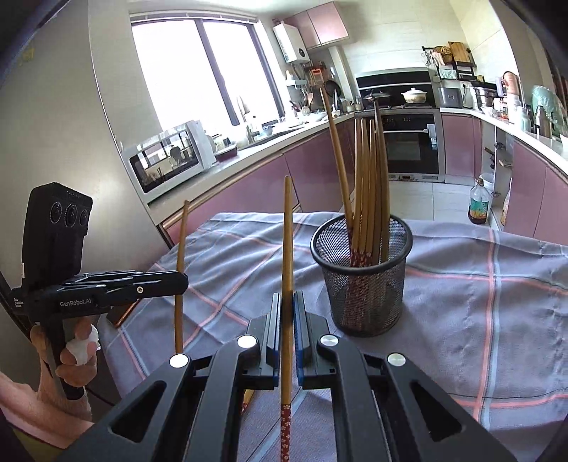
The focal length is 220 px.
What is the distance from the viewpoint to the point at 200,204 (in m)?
0.721

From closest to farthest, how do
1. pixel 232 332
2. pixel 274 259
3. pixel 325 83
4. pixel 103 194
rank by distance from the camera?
pixel 232 332, pixel 274 259, pixel 103 194, pixel 325 83

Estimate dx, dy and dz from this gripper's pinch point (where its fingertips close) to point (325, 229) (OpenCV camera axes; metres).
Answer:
(0.036, -0.053, 0.076)

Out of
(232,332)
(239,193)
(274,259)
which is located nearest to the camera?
(232,332)

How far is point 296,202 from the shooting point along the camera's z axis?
1196 mm

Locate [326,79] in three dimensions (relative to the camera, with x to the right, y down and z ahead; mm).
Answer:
(503, -2026, 2061)

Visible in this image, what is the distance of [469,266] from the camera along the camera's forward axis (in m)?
0.201

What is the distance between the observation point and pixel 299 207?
1.225m

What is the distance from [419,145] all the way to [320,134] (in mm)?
1126

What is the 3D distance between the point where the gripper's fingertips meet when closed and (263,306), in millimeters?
154

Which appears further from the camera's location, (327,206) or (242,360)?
(327,206)

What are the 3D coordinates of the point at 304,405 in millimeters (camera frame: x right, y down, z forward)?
(17, 142, 156)

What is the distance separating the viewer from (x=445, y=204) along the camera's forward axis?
147.0 centimetres

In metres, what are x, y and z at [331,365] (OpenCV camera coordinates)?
(0.017, 0.043, 0.069)

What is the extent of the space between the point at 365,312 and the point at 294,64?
2649mm

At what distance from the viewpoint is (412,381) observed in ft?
0.172

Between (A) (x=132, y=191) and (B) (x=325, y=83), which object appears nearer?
(A) (x=132, y=191)

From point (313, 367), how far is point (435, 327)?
0.584 feet

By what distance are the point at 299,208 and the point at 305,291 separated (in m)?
1.003

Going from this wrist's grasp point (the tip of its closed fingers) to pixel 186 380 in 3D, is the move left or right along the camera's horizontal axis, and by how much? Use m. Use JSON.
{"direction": "left", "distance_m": 0.034}

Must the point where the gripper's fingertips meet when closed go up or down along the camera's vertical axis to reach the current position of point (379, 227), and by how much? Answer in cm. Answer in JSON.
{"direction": "up", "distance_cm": 5.4}

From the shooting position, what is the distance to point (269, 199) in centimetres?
101.3

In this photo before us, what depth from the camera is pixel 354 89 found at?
202.5cm

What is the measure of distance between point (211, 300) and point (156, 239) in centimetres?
34.5

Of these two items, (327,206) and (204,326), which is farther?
(327,206)

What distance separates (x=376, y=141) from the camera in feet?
0.614

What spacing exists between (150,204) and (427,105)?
2.412 metres
